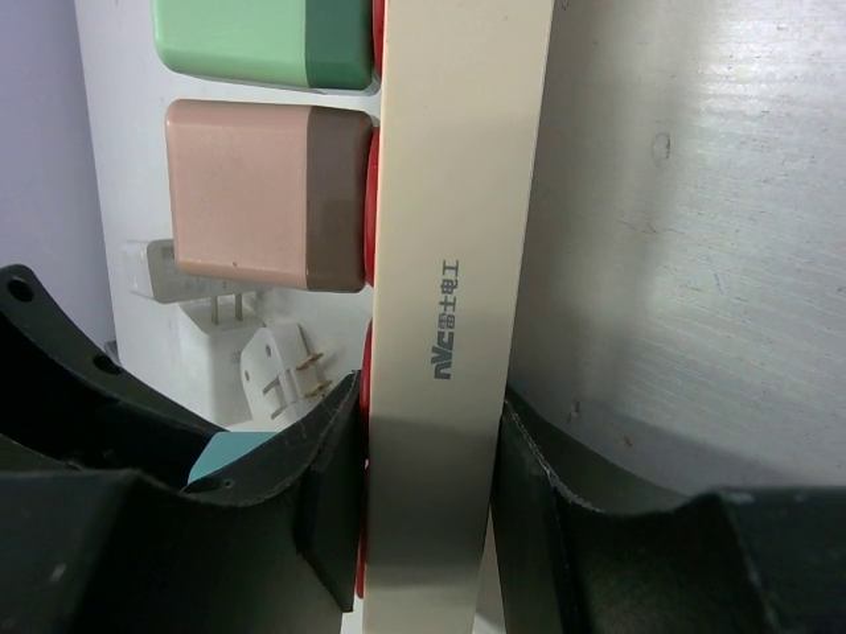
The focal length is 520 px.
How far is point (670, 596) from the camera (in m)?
0.04
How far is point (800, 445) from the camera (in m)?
0.10
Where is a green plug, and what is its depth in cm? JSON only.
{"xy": [259, 40], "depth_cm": 10.0}
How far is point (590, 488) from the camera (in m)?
0.07
